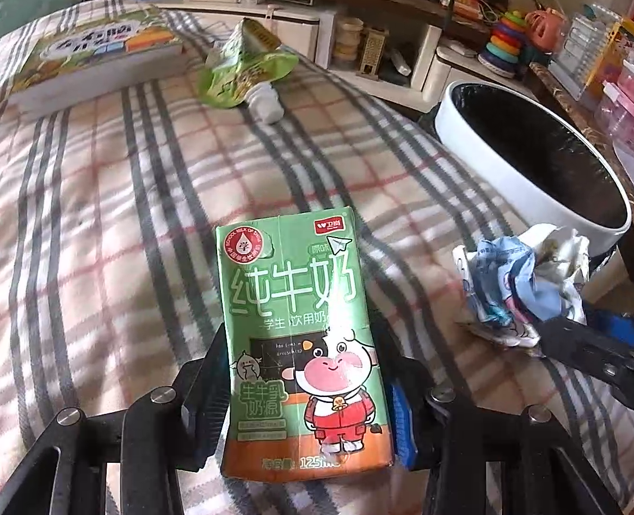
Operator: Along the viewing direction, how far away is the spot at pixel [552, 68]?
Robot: 0.62 meters
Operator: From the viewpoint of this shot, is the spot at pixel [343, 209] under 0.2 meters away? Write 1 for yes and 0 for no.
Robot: 1
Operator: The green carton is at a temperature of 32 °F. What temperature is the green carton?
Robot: The green carton is at 32 °F.
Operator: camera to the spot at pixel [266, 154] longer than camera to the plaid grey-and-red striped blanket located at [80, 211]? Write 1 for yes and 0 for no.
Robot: 1
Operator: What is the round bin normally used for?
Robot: It is normally used for holding rubbish.
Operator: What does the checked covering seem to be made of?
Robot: It seems to be made of woven fabric.
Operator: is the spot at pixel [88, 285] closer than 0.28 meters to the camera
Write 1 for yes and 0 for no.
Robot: 1
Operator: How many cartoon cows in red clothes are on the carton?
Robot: There is one cartoon cow in red clothes on the carton.
